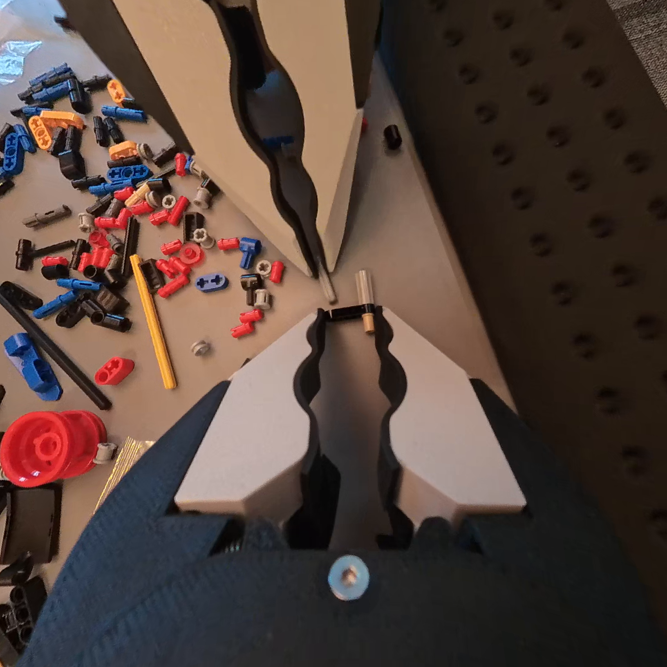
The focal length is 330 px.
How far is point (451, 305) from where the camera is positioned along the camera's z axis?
5.88 inches

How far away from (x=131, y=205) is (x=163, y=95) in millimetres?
86

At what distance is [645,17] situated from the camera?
0.94 metres

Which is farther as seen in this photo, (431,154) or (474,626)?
(431,154)

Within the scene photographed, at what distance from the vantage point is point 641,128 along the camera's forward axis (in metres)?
0.13

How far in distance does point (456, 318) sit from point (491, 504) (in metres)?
0.10

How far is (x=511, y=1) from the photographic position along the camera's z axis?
0.15m

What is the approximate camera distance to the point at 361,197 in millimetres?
166

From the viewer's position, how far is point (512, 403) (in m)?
0.14

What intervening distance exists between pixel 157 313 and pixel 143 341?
0.051 ft

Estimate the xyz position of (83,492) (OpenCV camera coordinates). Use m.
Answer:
(-0.115, 0.074, 0.157)

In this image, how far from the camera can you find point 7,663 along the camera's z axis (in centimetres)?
13.8

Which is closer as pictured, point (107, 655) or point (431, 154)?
point (107, 655)

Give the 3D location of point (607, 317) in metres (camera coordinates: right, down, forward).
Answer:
(0.105, -0.006, 0.120)

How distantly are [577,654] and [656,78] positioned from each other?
4.722 feet

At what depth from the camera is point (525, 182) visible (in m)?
0.14

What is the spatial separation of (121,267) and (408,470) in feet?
0.56

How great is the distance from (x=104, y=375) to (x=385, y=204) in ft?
0.52

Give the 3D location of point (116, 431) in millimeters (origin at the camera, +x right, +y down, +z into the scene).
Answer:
(-102, 47, 160)

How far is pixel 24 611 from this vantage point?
5.66 inches
